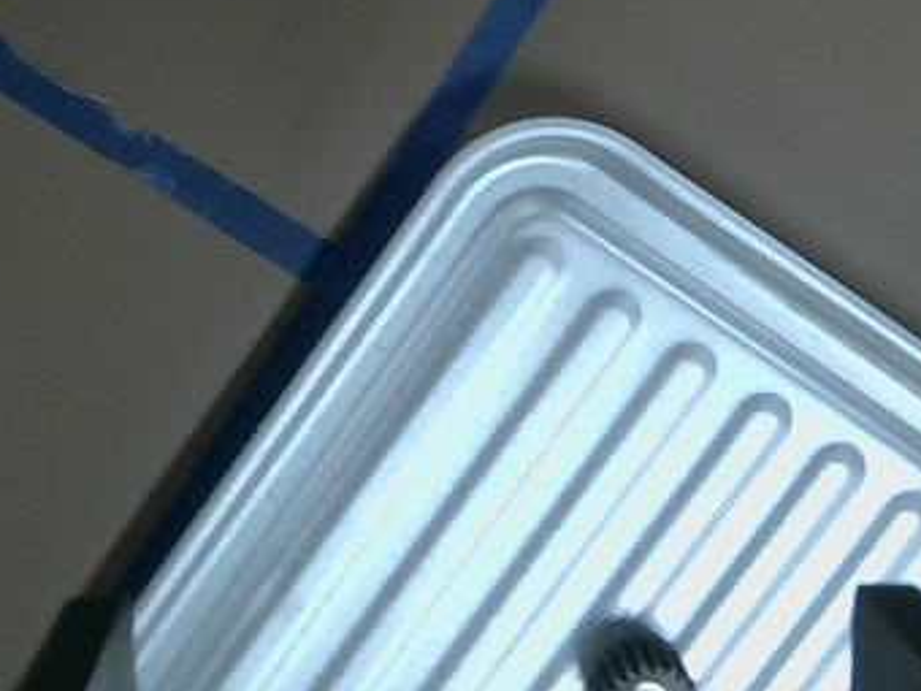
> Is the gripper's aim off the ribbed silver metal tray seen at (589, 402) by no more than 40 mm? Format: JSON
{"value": true}
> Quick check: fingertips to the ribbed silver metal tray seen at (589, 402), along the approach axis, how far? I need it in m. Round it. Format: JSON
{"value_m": 0.10}
